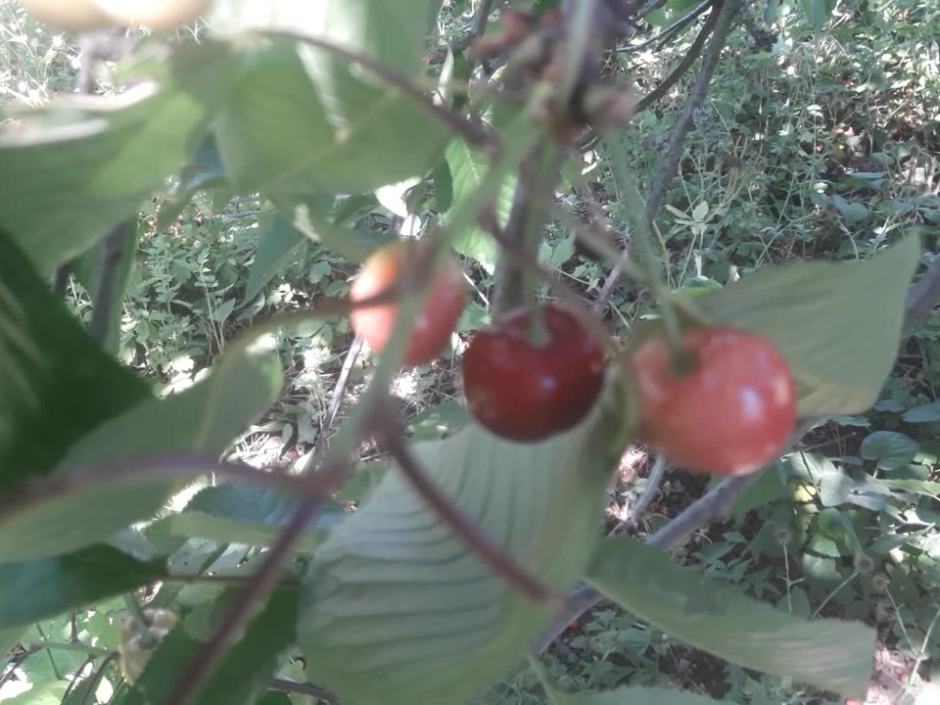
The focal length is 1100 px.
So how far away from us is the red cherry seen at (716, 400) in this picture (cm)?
12 centimetres
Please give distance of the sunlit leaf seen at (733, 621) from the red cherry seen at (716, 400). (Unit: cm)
5 centimetres
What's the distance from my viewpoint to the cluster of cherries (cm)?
13 centimetres
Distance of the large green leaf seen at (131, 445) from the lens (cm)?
12 centimetres
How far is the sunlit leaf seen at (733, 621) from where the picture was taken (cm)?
16 centimetres
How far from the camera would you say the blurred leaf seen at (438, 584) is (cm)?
16 centimetres
